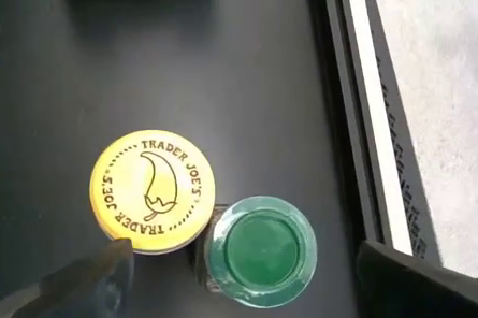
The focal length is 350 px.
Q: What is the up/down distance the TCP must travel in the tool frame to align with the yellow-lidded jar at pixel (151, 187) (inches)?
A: Up: 0.5 in.
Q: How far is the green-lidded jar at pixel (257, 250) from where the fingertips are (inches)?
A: 0.7 in.
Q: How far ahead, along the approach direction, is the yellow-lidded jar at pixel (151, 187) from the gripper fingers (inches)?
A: 1.2 in.
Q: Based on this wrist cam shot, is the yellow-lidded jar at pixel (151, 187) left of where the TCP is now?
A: Yes.
